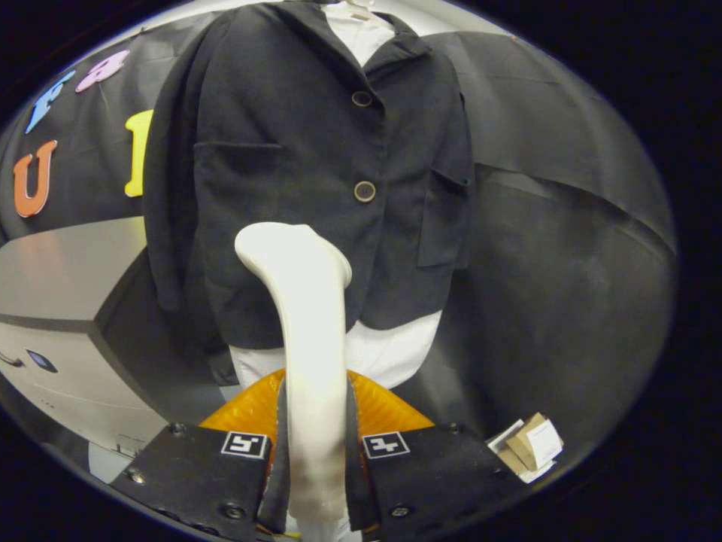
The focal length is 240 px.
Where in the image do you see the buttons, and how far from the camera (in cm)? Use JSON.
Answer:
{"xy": [365, 190], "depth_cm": 23.5}

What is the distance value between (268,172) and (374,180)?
0.107 metres

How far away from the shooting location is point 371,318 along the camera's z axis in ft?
0.973

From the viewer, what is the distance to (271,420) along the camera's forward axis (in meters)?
0.077

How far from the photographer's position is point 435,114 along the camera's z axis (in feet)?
0.799

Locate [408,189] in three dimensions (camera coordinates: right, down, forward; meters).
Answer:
(0.058, -0.107, 0.261)

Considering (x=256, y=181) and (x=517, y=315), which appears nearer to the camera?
(x=256, y=181)

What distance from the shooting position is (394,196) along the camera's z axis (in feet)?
0.840

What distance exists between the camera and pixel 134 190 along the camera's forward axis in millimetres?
411

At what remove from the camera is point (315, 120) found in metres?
0.183

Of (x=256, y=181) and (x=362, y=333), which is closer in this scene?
(x=256, y=181)

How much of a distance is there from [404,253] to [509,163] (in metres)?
0.451

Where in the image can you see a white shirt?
(390, 349)

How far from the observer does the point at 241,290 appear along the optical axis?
211 mm

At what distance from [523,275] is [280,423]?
1.949ft

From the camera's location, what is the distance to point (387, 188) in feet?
0.815

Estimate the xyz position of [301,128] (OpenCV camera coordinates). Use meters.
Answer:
(-0.048, -0.151, 0.181)

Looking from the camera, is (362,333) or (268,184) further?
(362,333)

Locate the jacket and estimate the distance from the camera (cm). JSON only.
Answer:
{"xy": [300, 150], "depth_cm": 19.1}

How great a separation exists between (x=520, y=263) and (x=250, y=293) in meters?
0.566
